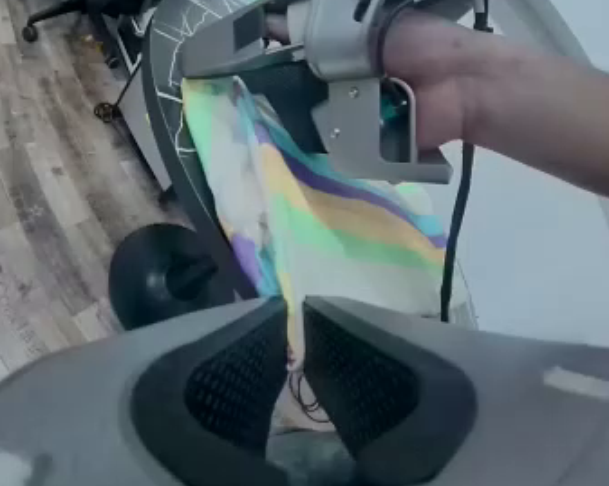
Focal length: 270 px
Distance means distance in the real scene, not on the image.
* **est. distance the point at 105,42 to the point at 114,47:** 6.8 cm
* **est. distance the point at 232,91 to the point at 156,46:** 8.2 cm
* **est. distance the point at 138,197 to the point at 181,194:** 88.6 cm
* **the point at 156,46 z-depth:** 15.7 cm
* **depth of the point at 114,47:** 88.9 cm
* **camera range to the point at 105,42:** 87.3 cm
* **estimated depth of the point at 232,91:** 16.2 cm
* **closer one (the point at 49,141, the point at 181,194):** the point at 181,194
